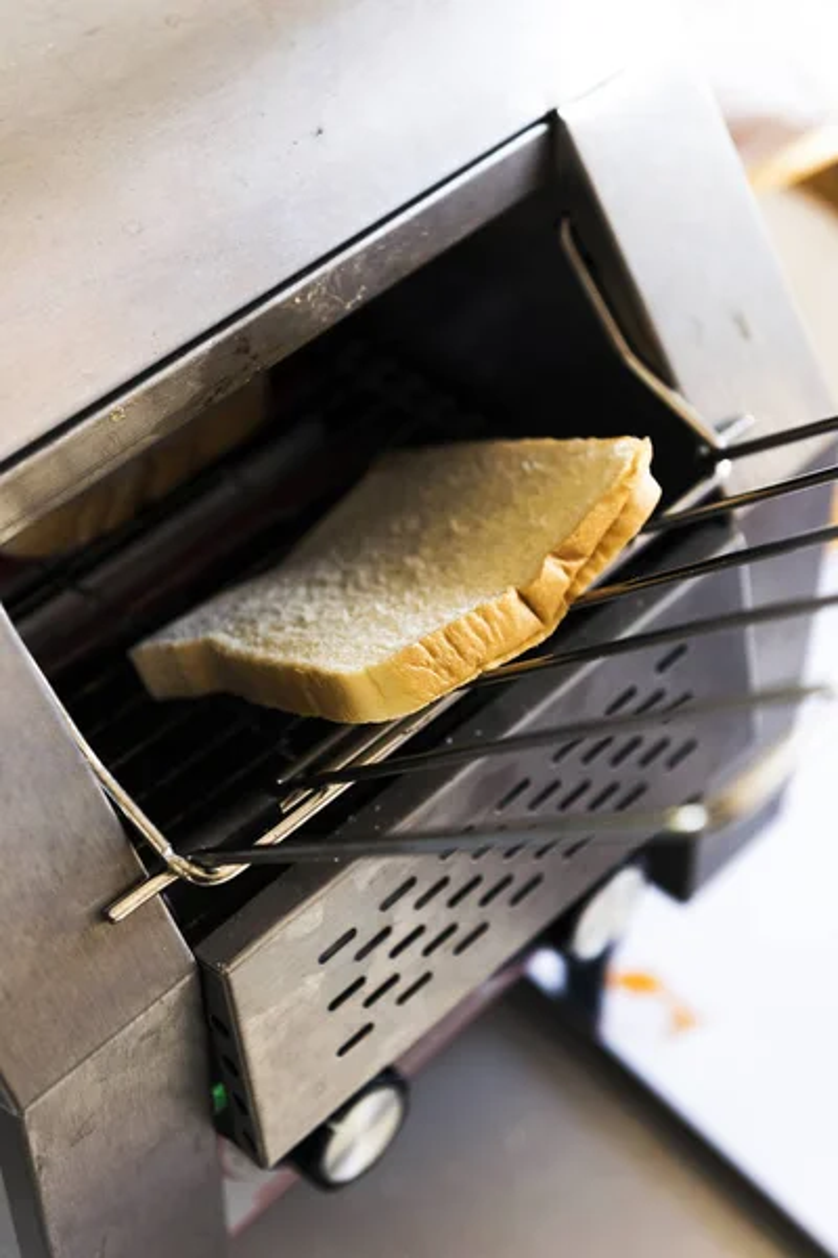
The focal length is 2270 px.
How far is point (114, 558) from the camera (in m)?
0.609
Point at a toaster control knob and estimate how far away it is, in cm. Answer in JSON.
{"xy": [355, 1135], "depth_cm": 59.0}
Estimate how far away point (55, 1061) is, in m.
0.476
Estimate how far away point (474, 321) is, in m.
0.632
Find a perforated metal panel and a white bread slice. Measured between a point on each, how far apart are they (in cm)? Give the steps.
Perforated metal panel: pixel (451, 911), depth ≈ 54.9 cm
White bread slice: pixel (413, 579), depth ≈ 56.2 cm
Gap in the image plane ≈ 8.1 cm
Depth gap = 56.2 − 54.9 = 1.3 cm
Total distance = √(gap in the image plane² + depth gap²) = √(8.1² + 1.3²) = 8.2 cm
